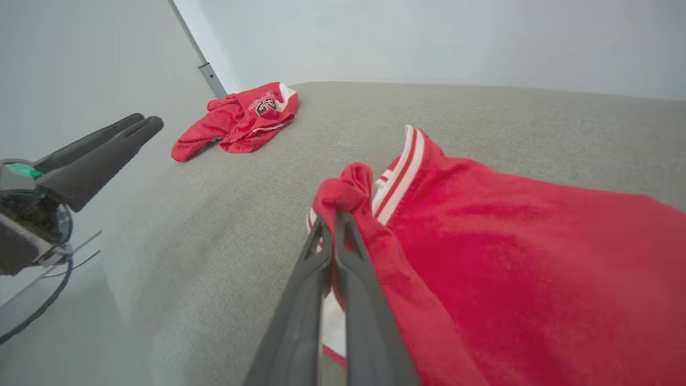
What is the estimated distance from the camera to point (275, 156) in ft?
1.081

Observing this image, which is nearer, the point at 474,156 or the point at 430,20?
the point at 474,156

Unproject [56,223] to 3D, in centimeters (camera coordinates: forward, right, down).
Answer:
(14.9, -17.5, 0.7)

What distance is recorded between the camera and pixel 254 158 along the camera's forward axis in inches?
13.56

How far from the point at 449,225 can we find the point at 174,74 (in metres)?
1.126

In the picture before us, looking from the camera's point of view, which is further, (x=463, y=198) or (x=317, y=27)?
(x=317, y=27)

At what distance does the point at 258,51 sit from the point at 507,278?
96.9 centimetres

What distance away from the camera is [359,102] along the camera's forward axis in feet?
1.233

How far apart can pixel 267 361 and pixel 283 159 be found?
0.285 m

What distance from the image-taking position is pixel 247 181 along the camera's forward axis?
31.1 centimetres

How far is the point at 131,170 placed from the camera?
0.892 metres

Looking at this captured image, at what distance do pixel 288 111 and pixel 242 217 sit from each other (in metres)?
0.213

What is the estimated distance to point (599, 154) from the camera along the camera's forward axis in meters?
0.192

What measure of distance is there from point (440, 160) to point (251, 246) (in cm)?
17.8

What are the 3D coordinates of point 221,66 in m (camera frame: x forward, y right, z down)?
(1.025, -0.492, -0.583)

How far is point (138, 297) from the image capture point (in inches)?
9.73

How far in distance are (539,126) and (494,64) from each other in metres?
0.294

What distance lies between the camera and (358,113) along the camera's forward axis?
347mm

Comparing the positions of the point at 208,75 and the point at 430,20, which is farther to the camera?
the point at 208,75

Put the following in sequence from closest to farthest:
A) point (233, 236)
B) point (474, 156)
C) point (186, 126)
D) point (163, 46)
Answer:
point (474, 156) < point (233, 236) < point (163, 46) < point (186, 126)

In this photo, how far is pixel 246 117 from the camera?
1.327 ft

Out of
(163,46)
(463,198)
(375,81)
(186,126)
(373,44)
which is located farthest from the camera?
(186,126)

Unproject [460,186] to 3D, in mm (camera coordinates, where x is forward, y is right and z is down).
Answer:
(179, 80, -18)
